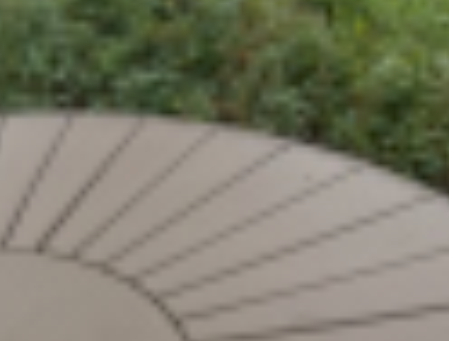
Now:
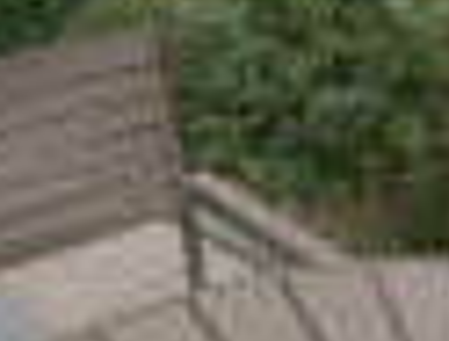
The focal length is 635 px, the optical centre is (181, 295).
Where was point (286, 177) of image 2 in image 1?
hidden
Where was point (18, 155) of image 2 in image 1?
out of view
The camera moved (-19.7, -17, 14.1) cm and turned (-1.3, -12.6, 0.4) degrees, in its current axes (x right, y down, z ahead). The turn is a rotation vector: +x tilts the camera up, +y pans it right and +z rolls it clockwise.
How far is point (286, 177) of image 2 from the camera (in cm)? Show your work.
In image 1: hidden, so can't triangulate
Depth by eye ≈ 217.6 cm
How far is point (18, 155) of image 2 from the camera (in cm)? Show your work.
In image 1: out of view, so can't triangulate
Depth by eye ≈ 83.5 cm
